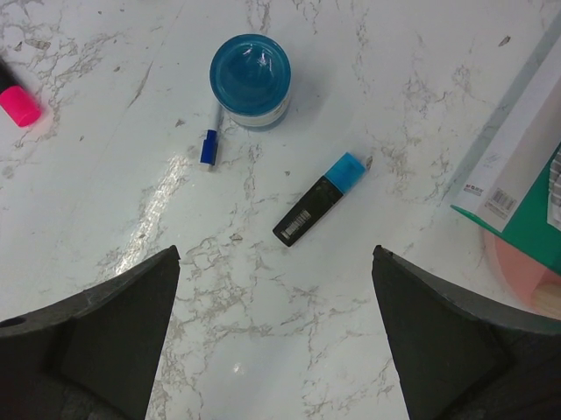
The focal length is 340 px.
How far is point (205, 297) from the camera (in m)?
0.35
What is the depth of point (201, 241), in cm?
34.5
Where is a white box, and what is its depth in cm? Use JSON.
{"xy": [521, 140], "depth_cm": 28.7}
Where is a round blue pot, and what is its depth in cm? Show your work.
Position in the image: (249, 79)
Opposite edges: (209, 81), (290, 81)
Apparent size = 290 - 209 = 81 px
Physical size ≈ 6.4 cm
Depth = focal length * physical size / apparent size = 340 * 6.4 / 81 = 26.9 cm
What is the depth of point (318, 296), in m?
0.34
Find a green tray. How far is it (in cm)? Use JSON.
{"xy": [527, 219], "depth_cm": 29.8}
